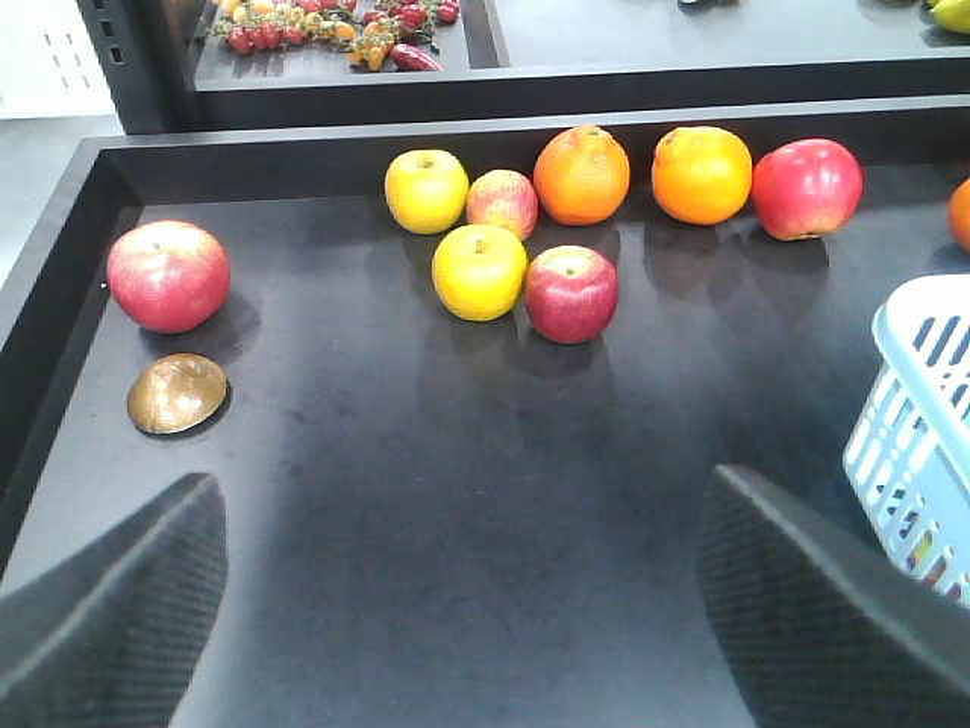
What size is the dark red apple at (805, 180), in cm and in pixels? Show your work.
True span ≈ 8.6 cm
Endpoints: (793, 143), (823, 234)
Span in pixels = √((823 - 793)² + (234 - 143)²) = 96 px
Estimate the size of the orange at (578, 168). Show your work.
True span ≈ 9.1 cm
Endpoints: (560, 132), (604, 219)
Span in pixels = √((604 - 560)² + (219 - 132)²) = 97 px
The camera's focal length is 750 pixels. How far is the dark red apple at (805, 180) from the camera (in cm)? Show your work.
Depth = focal length · true span / span in pixels = 750 · 8.6 / 96 = 67.2 cm
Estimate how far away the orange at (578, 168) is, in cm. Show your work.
Depth = focal length · true span / span in pixels = 750 · 9.1 / 97 = 70.4 cm
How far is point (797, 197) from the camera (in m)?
0.674
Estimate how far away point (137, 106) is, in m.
0.726
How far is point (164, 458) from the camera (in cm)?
54.6
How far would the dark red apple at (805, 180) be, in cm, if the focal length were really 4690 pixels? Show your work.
Depth = focal length · true span / span in pixels = 4690 · 8.6 / 96 = 420.1 cm
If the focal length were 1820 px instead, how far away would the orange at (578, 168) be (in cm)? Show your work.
Depth = focal length · true span / span in pixels = 1820 · 9.1 / 97 = 170.7 cm
